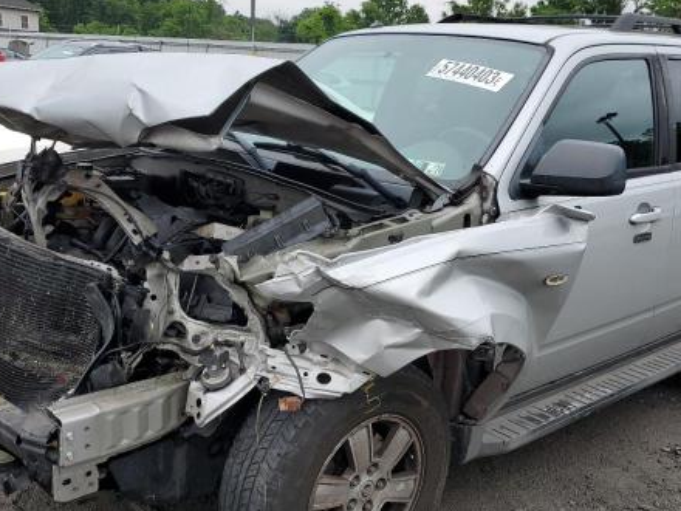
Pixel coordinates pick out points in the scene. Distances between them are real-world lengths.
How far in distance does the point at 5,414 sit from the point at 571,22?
3.54 metres

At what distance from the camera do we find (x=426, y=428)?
281cm

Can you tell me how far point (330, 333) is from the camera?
2395 mm

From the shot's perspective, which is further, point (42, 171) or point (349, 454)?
point (42, 171)

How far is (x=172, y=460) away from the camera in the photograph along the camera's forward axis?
2.54 meters

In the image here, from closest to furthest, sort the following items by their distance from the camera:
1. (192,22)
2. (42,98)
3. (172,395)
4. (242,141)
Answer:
(172,395), (42,98), (242,141), (192,22)

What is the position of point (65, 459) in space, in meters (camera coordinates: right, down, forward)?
(-0.75, 0.55, 2.28)

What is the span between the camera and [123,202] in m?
2.93

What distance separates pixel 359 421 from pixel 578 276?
116cm

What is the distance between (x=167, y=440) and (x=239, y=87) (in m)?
1.08

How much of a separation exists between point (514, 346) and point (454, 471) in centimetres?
115

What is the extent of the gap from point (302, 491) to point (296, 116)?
1.21m

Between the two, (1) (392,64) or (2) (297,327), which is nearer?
(2) (297,327)

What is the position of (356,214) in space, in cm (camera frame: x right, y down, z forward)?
(6, -14, 293)

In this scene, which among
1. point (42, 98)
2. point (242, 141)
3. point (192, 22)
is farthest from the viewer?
point (192, 22)

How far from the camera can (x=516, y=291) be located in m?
2.86

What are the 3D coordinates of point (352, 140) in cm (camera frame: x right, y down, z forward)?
(4, -40, 293)

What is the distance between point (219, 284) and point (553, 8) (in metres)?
41.1

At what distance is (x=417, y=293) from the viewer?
240 centimetres

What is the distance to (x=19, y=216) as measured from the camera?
3320 millimetres

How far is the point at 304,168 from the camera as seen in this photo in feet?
10.9

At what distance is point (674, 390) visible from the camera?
4924 millimetres
